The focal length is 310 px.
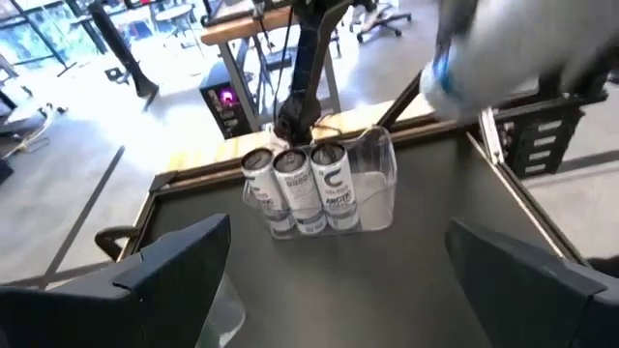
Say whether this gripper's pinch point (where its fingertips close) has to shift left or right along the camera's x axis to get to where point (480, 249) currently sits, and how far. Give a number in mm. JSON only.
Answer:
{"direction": "right", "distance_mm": 37}

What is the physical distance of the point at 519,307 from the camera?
0.074m

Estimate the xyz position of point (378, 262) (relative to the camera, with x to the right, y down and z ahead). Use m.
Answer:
(0.107, 0.139, 0.507)

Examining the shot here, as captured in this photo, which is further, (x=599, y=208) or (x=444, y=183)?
(x=599, y=208)

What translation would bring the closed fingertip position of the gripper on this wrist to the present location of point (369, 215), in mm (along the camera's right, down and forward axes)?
(87, 46, 423)

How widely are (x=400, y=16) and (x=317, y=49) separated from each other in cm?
355.6

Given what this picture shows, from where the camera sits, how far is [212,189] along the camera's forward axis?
737 millimetres

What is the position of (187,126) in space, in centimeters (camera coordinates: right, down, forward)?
(-116.7, -47.3, 290.2)

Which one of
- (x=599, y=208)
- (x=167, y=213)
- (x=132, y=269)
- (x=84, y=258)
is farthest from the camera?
(x=84, y=258)

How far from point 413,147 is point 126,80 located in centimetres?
458.6

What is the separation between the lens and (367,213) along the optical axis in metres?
0.532

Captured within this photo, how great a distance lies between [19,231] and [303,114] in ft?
9.086

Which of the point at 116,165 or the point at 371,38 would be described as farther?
the point at 371,38

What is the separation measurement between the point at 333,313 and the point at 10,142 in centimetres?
454.5

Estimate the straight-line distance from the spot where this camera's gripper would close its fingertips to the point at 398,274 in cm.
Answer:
41.7

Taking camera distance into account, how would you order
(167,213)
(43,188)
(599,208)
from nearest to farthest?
1. (167,213)
2. (599,208)
3. (43,188)

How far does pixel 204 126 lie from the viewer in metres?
2.827

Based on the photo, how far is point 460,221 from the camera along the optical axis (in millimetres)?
100

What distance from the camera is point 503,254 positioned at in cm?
7.9

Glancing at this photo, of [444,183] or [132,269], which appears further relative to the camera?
[444,183]

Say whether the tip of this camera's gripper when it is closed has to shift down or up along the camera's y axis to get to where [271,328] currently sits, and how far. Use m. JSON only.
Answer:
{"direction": "down", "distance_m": 0.209}

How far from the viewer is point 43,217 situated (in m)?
2.346

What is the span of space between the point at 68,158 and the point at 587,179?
3990mm

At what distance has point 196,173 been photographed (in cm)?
77.2

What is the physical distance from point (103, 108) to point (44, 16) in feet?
4.874

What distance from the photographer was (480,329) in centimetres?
40.6

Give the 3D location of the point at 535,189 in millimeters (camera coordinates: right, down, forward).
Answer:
(1109, 65, 1545)
